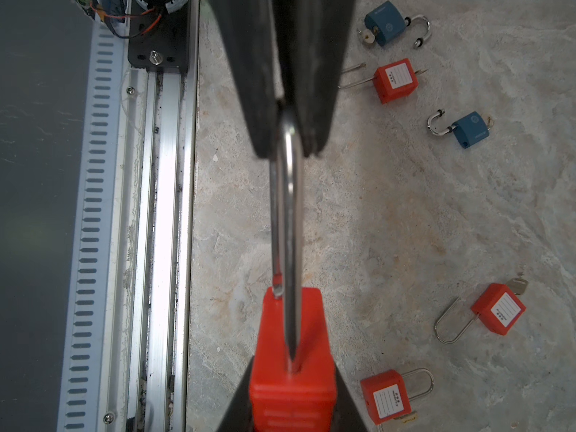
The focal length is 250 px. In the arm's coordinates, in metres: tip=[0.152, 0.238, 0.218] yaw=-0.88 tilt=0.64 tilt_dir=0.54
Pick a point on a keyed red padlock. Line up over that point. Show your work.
Keyed red padlock: pixel (393, 79)
Going straight down, the gripper lands at: (282, 371)
Error right in the image ≈ 0.167 m
Error up in the image ≈ 0.268 m
Image right, in the arm's axes = (cos(yaw), sin(yaw)) = (cos(-0.88), sin(-0.88)) = (0.637, -0.771)
Image up, in the arm's axes = (-sin(yaw), cos(yaw)) = (0.771, 0.637)
Move = error right × image right + error up × image up = 0.167 × (0.637, -0.771) + 0.268 × (0.771, 0.637) = (0.313, 0.042) m
New position = tip + move = (0.152, 0.238) + (0.313, 0.042) = (0.465, 0.280) m
Length of the move = √(0.313² + 0.042²) = 0.316 m
Lined up already (within 0.02 m)? 0.316 ≥ 0.02, so no
